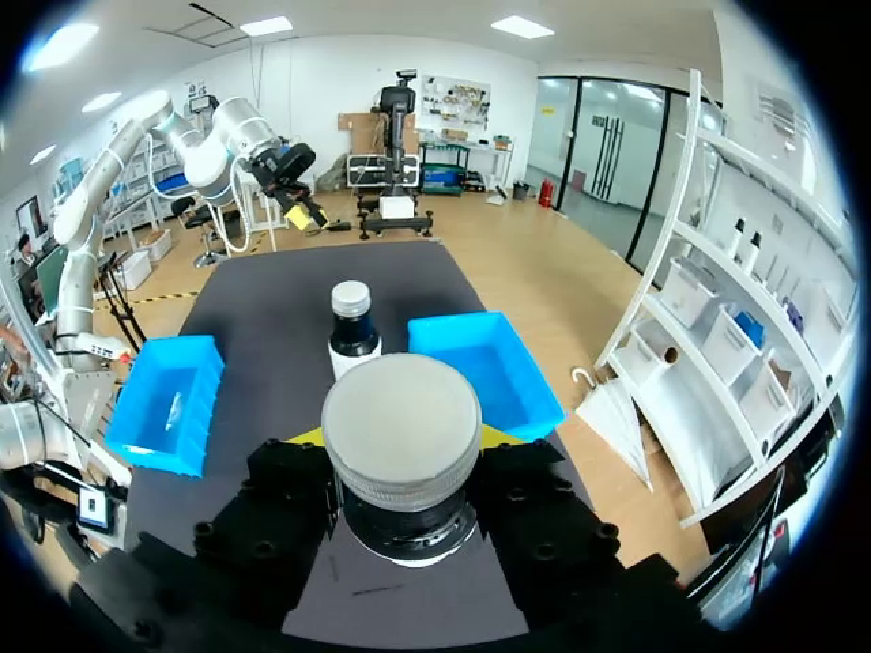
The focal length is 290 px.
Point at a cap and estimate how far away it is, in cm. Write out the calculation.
Location: (351, 299)
Edges: (332, 299), (370, 299)
Size in the image = 370 - 332 = 38 px
Physical size ≈ 3.9 cm
Distance = focal length · physical size / size in the image = 290 · 3.9 / 38 = 29.8 cm
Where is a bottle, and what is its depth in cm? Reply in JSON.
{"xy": [355, 340], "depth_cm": 31.3}
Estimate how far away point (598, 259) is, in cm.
272.5
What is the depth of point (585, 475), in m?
1.012
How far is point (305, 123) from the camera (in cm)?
312.6
